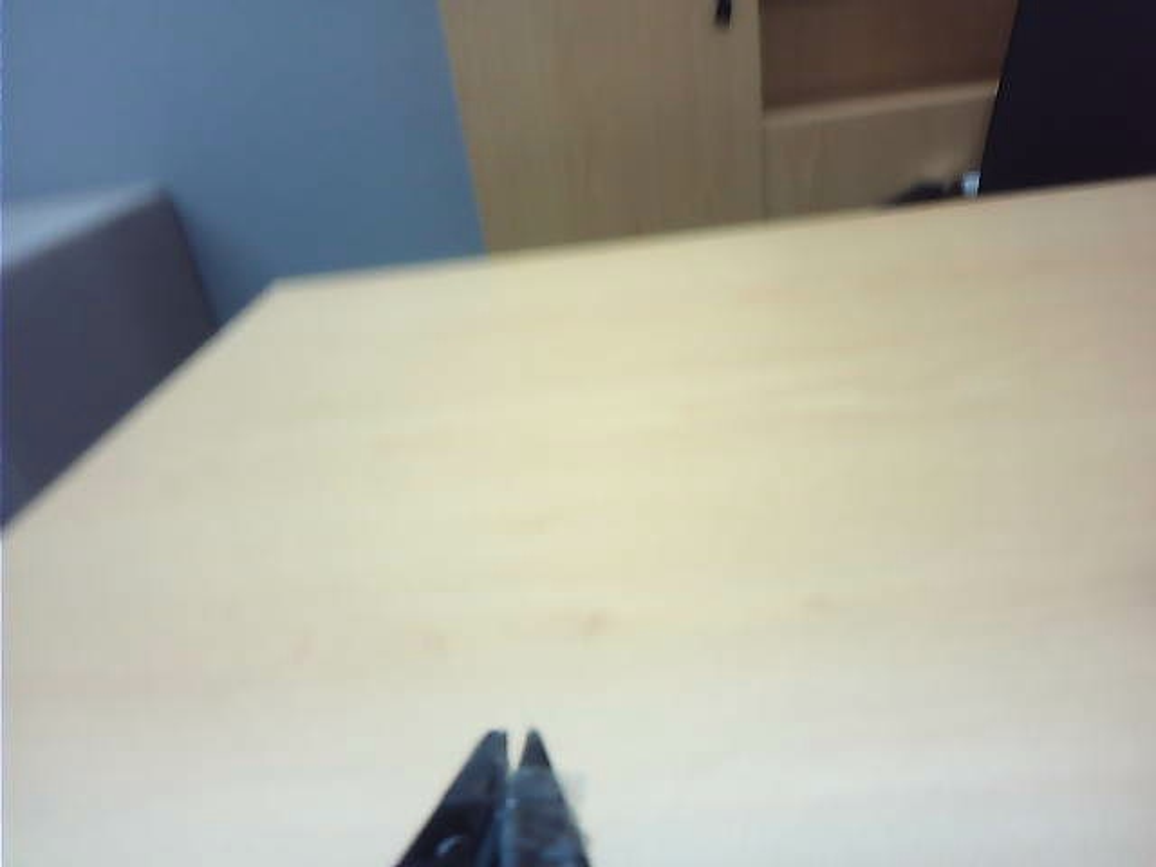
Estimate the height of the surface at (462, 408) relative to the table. 0.0 cm.
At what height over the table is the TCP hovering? 16.1 cm.
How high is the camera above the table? 23.7 cm.
